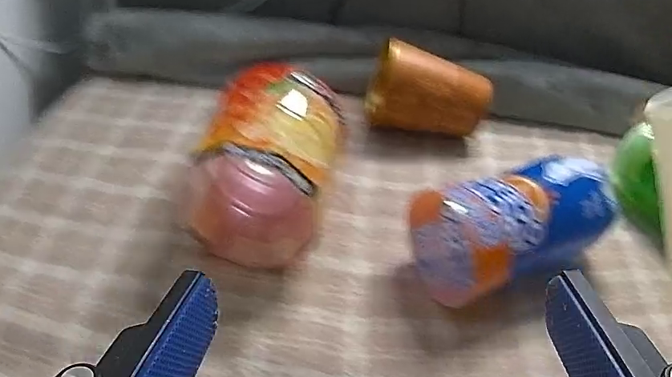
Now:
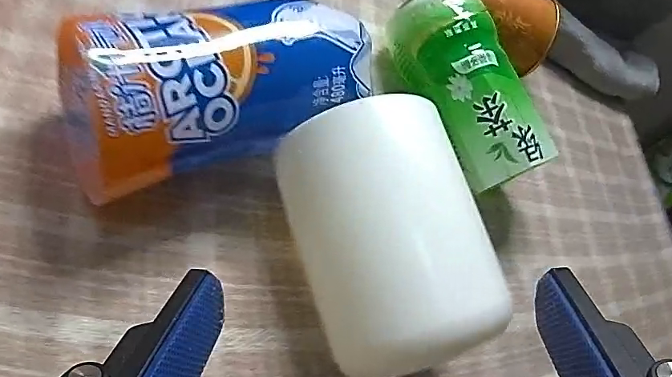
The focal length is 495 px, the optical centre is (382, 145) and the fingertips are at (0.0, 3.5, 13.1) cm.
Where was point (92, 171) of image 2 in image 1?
[450, 288]
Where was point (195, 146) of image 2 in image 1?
[524, 255]
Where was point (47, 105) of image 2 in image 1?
[400, 258]
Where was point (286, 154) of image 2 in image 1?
[576, 255]
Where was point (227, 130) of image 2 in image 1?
[541, 242]
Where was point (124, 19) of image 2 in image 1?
[463, 187]
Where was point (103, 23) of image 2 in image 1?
[452, 190]
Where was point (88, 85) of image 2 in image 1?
[458, 224]
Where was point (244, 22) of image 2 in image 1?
[532, 176]
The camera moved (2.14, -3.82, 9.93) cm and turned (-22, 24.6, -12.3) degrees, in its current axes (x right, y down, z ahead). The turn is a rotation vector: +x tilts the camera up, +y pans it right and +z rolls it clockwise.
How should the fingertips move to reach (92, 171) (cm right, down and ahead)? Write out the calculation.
Match in image 1: (450, 288)
Lens distortion: too large to triangulate
Depth ≈ 13.2 cm
Right of the camera ≈ -8.8 cm
Down from the camera ≈ 0.8 cm
Offset = (right, down, depth) - fingertips = (-8.8, 0.8, 13.2) - (0.0, 3.5, 13.1) = (-8.8, -2.7, 0.1) cm
Between the fingers? no
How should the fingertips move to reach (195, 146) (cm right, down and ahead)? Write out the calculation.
Match in image 1: (524, 255)
Lens distortion: too large to triangulate
Depth ≈ 15.2 cm
Right of the camera ≈ -6.0 cm
Down from the camera ≈ 0.0 cm
Offset = (right, down, depth) - fingertips = (-6.0, 0.0, 15.2) - (0.0, 3.5, 13.1) = (-6.0, -3.5, 2.1) cm
Between the fingers? no
